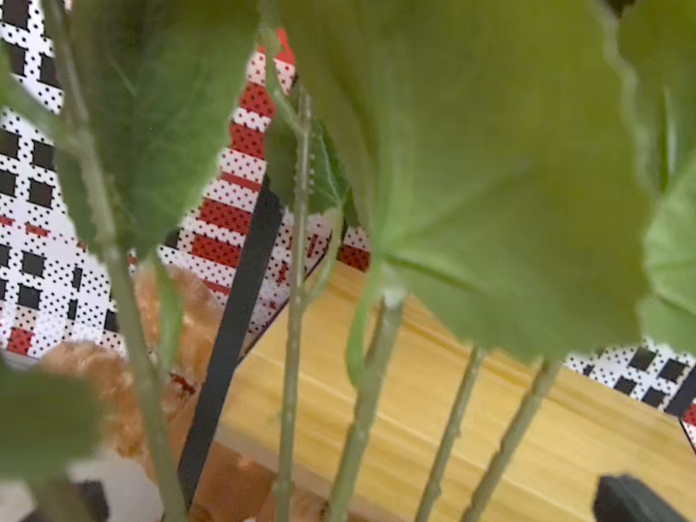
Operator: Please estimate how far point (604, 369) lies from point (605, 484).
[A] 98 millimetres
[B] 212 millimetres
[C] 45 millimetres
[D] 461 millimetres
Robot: D
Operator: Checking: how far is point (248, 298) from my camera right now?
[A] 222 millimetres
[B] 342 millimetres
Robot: A
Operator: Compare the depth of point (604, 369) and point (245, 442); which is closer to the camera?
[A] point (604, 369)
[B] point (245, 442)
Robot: B
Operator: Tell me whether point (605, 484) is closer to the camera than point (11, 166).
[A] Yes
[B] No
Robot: A
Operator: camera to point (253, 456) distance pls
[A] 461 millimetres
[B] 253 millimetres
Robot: B
